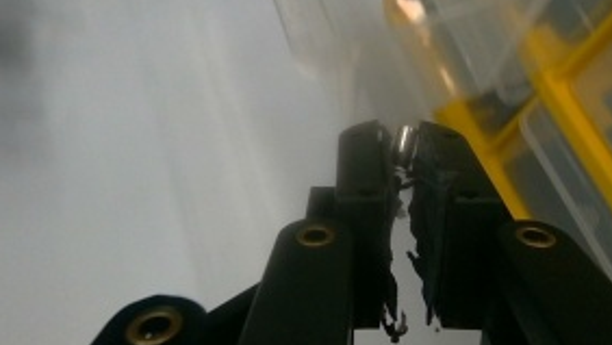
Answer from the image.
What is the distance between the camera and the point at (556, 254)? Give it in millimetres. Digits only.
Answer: 66
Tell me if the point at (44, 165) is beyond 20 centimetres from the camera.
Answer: yep
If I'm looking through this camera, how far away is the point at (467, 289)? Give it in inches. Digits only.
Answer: 3.1
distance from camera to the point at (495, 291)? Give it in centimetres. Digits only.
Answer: 7.4
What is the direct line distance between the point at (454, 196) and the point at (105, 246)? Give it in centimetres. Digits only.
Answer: 28.5
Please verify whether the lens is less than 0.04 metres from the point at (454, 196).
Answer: nope
